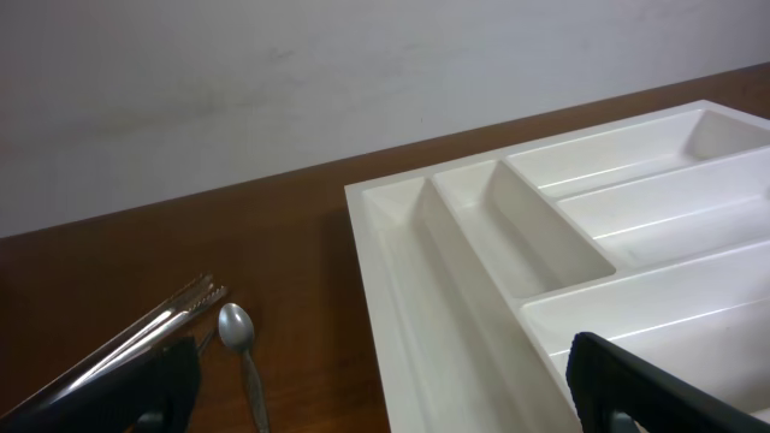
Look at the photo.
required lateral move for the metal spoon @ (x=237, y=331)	left
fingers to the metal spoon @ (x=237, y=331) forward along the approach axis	177 millimeters
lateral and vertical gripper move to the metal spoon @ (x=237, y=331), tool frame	left 122 millimeters; down 154 millimeters
